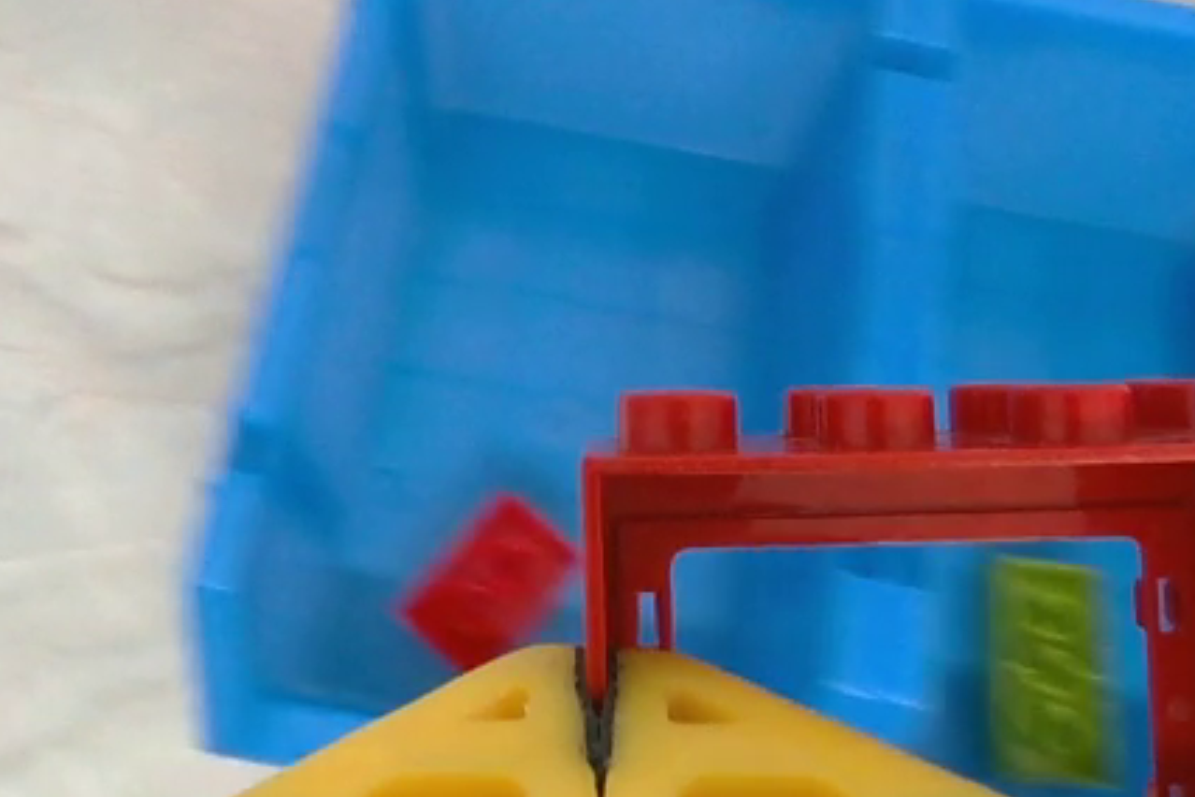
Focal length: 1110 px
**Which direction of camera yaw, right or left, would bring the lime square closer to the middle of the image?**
right

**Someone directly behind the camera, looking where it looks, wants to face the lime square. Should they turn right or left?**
right

